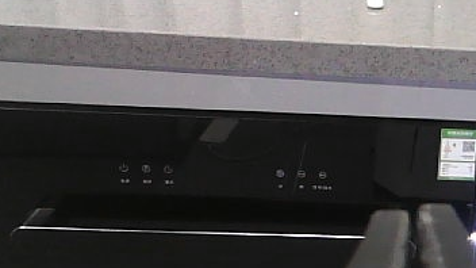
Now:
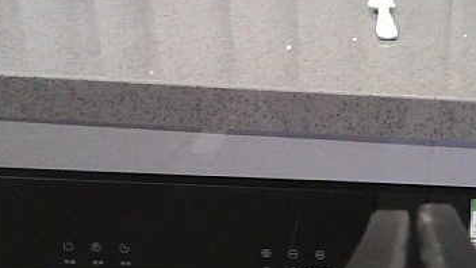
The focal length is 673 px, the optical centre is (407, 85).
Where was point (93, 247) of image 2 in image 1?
[144, 168]
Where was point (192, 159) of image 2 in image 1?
[223, 96]
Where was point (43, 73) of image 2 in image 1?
[109, 28]
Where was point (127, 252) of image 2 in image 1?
[170, 173]
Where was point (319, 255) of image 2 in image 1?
[322, 175]
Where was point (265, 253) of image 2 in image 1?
[279, 173]
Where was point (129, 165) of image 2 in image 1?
[173, 102]
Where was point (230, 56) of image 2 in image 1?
[250, 19]
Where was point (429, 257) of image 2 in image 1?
on the gripper
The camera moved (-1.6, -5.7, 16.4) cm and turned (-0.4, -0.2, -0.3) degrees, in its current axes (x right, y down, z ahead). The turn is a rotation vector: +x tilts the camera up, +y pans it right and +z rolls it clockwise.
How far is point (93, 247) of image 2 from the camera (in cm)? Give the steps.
Same point in image 1: (144, 168)
Lens distortion: small
Corrected for the turn = (144, 168) rotated by (0.4, 0.2, 0.3) degrees = (147, 162)
Shift in y = 162 − 247 = -85 px
Pixels from centre = 162 − 85 = 77 px
Depth = (focal length × move down − pixels from centre × move ahead) ÷ shift = (673 × (-5.7) − 77 × 16.4) ÷ (-85) = (-3836.1 − 1262.8) ÷ (-85) = -5098.9 ÷ (-85) = 60.0 cm
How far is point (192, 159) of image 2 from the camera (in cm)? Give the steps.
Same point in image 1: (223, 96)
Lens distortion: small
Corrected for the turn = (223, 96) rotated by (0.4, 0.2, 0.3) degrees = (225, 90)
Shift in y = 90 − 159 = -69 px
Pixels from centre = 90 − 85 = 5 px
Depth = (focal length × move down − pixels from centre × move ahead) ÷ shift = (673 × (-5.7) − 5 × 16.4) ÷ (-69) = (-3836.1 − 82) ÷ (-69) = -3918.1 ÷ (-69) = 56.8 cm
